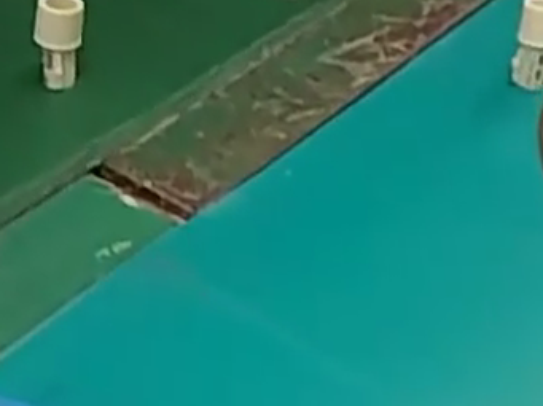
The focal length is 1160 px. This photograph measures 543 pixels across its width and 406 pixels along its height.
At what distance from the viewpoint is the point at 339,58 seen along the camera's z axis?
529 millimetres

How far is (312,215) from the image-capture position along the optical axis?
442 mm

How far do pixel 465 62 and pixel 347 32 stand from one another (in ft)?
0.186

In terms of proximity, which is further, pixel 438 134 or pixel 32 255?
pixel 438 134

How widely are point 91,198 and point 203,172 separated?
0.044 metres

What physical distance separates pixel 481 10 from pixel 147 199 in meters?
0.228

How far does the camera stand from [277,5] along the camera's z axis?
0.593m

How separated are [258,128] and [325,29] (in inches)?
3.61

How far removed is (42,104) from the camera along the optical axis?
1.659 ft

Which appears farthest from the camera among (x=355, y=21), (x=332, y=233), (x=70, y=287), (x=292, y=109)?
(x=355, y=21)

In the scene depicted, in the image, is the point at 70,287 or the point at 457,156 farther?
the point at 457,156

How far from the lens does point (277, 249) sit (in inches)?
16.70

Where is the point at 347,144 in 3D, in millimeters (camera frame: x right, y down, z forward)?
(32, -24, 481)

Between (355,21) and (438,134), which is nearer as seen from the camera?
(438,134)

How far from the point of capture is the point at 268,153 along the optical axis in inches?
18.53

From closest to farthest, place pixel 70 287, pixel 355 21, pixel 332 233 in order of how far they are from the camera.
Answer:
pixel 70 287
pixel 332 233
pixel 355 21

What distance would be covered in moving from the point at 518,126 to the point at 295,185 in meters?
0.121

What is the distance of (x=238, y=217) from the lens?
1.398 ft

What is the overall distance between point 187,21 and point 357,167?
159 mm

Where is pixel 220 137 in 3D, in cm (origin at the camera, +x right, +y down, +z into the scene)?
(-2.1, -2.7, 47.2)

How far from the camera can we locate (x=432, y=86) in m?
0.524

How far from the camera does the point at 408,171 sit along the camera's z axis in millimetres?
480

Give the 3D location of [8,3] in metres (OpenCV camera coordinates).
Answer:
(-0.125, -0.095, 0.549)
